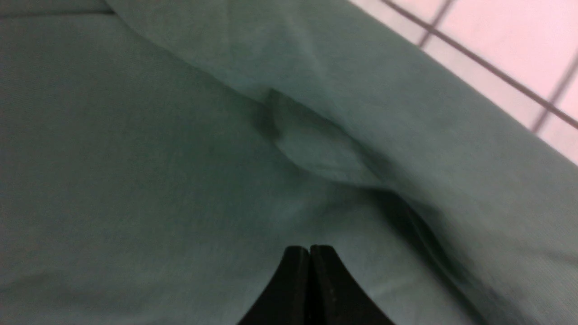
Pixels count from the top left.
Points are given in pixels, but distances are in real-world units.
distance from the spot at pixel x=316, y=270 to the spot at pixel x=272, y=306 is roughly 2 cm
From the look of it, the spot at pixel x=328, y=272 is 10 cm from the camera.
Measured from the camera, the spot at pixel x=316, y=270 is 10 cm away.
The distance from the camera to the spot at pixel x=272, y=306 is 8 cm.
